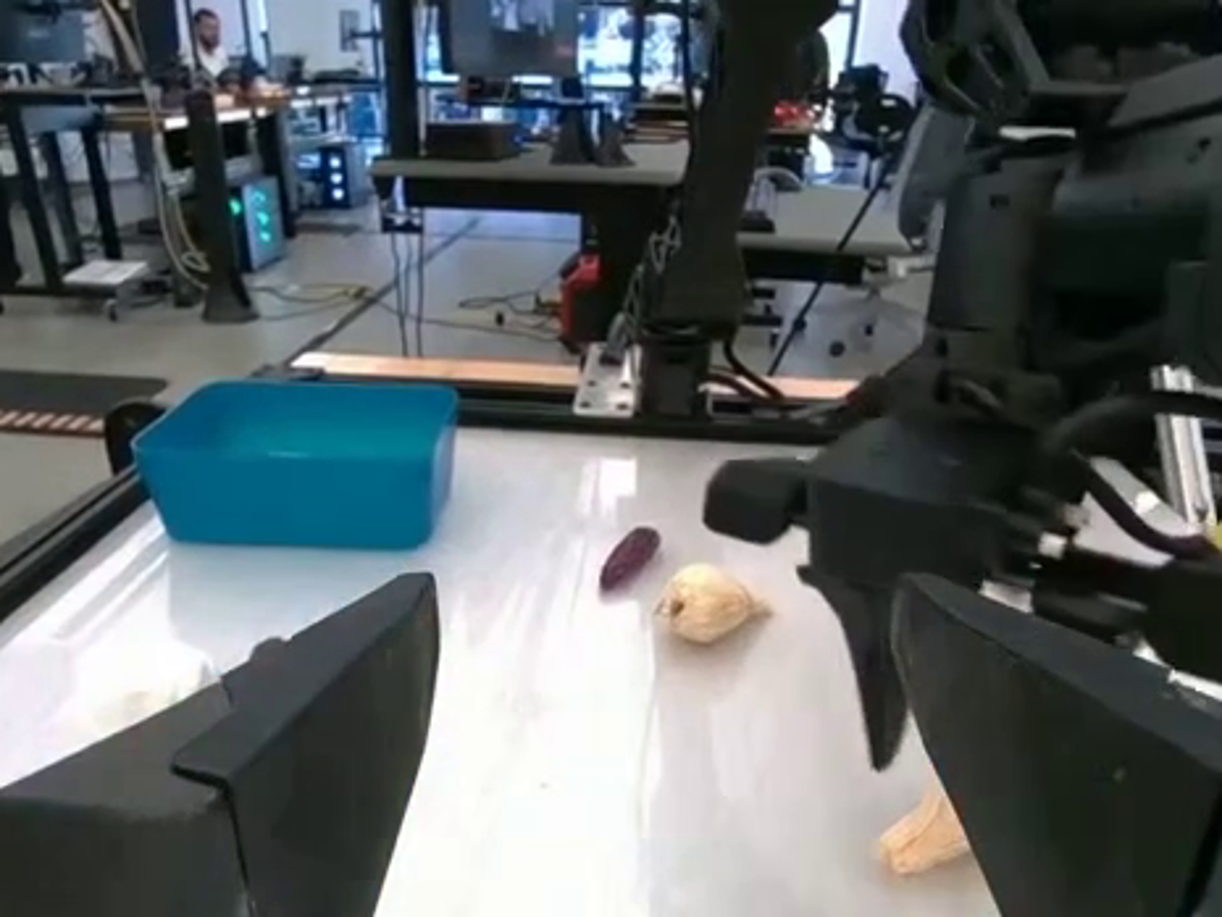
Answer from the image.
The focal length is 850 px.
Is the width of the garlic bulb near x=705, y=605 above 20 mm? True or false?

true

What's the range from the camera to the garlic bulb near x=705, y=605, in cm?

It's roughly 44.0 cm from the lens.

